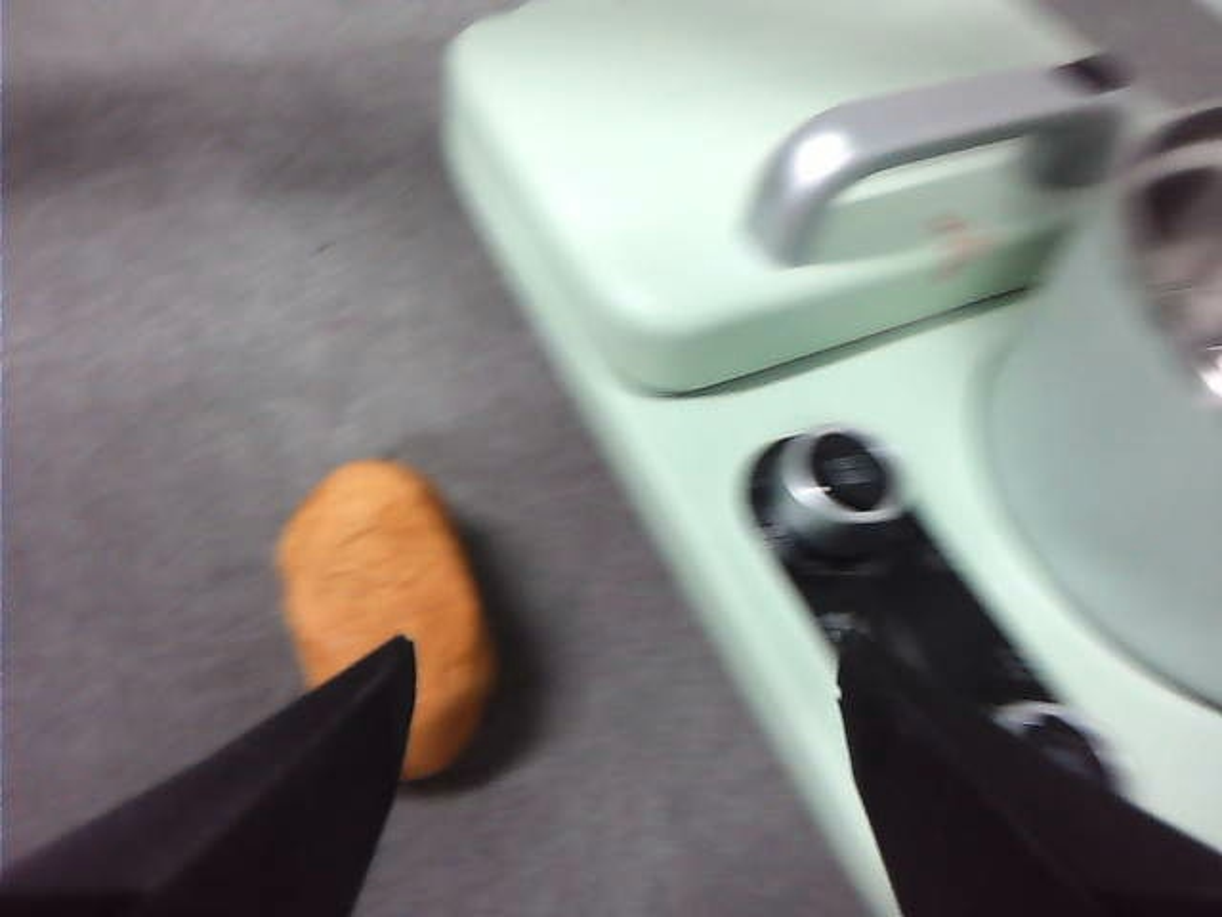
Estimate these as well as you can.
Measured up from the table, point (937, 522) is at 58 mm.
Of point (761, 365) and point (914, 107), point (914, 107) is higher.
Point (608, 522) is 0 mm above the table.
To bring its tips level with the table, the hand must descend 149 mm.
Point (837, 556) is 64 mm above the table.
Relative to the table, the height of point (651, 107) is 94 mm.
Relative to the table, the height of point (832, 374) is 58 mm.
